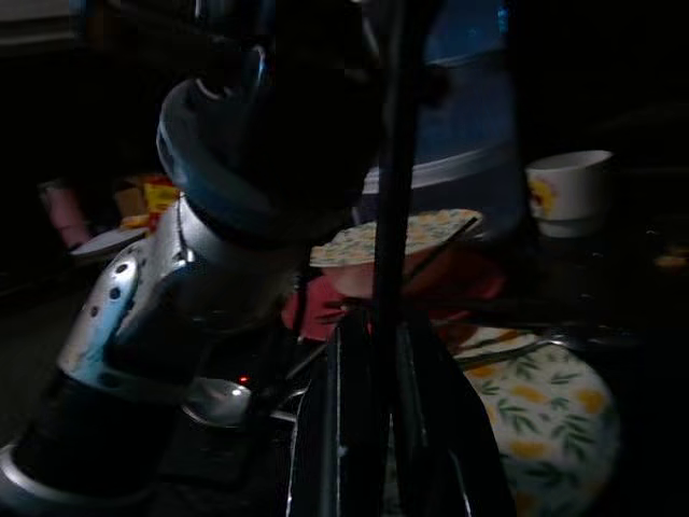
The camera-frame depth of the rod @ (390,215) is 7.6 centimeters.
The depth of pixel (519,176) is 53.1 centimeters.
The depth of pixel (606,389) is 24.1 centimeters.
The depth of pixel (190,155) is 14.0 centimeters.
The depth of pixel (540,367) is 27.6 centimeters.
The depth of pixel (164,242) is 17.5 centimeters.
